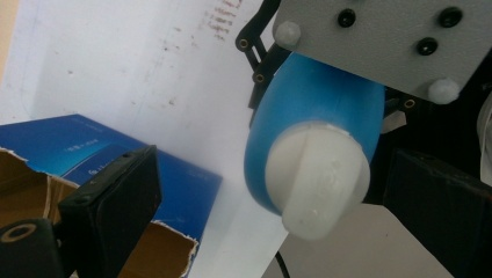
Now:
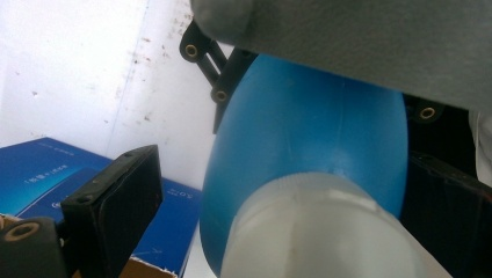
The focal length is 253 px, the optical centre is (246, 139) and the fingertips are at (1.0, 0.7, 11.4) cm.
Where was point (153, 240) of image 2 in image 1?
[176, 210]
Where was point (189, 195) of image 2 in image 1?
[205, 176]
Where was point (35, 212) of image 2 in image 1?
[76, 175]
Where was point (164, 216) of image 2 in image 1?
[184, 191]
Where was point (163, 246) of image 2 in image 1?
[185, 216]
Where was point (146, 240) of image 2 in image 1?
[170, 210]
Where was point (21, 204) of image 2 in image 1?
[64, 167]
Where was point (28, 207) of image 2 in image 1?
[70, 171]
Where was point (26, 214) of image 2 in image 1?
[69, 176]
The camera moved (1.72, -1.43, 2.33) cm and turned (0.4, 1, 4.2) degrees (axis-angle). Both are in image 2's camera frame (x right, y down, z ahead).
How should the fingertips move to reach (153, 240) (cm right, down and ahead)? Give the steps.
Same point in image 1: (176, 210)
Lens distortion: small
With the camera's turn undone = (176, 210) rotated by (-0.4, -1, -4.2) degrees = (177, 217)
Disparity in x = 177 − 153 = 24 px
Pixels from centre = 177 − 246 = -69 px
Depth = (focal length × move right − pixels from centre × move ahead) ÷ disparity = (253 × 1.72 − (-69) × 2.33) ÷ 24 = (435.16 − (-160.77)) ÷ 24 = 595.93 ÷ 24 = 24.8 cm
Right of the camera = (x − centre x) × depth ÷ focal length = (153 − 246) × 24.8 ÷ 253 = -9.1 cm
Down from the camera = (y − centre y) × depth ÷ focal length = (240 − 139) × 24.8 ÷ 253 = 9.9 cm
Offset = (right, down, depth) − fingertips = (-9.1, 9.9, 24.8) − (1.0, 0.7, 11.4) = (-10.1, 9.2, 13.4) cm
Would closing now pinch that exact spot? no
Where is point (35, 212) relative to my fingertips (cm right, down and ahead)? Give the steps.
Same point in image 1: (76, 175)
Lens distortion: small
With the camera's turn undone = (76, 175) rotated by (-0.4, -1, -4.2) degrees = (73, 190)
Disparity in x = 73 − 35 = 38 px
Pixels from centre = 73 − 246 = -173 px
Depth = (focal length × move right − pixels from centre × move ahead) ÷ disparity = (253 × 1.72 − (-173) × 2.33) ÷ 38 = (435.16 − (-403.09)) ÷ 38 = 838.25 ÷ 38 = 22.1 cm
Right of the camera ≈ -18.7 cm
Down from the camera ≈ 6.5 cm
Offset = (right, down, depth) − fingertips = (-18.7, 6.5, 22.1) − (1.0, 0.7, 11.4) = (-19.7, 5.8, 10.7) cm
Would closing now pinch that exact spot? no
